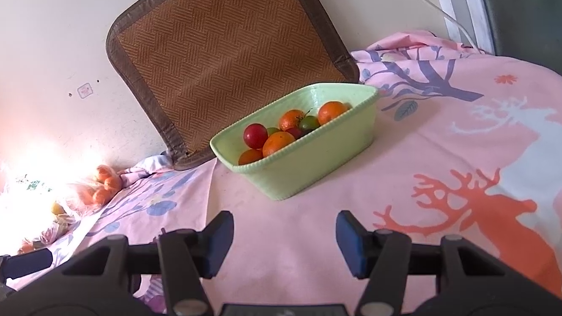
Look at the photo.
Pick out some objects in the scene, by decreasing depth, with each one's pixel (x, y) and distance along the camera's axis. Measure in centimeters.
orange fruit: [102, 196]; 53.8 cm
orange fruit: [85, 193]; 52.2 cm
clear plastic bag: [79, 199]; 50.5 cm
orange fruit: [291, 118]; 39.8 cm
green fruit: [309, 123]; 38.0 cm
orange fruit: [330, 110]; 36.3 cm
orange fruit: [250, 156]; 35.5 cm
red fruit: [255, 135]; 35.4 cm
orange fruit: [277, 141]; 33.9 cm
light green plastic basket: [286, 172]; 28.3 cm

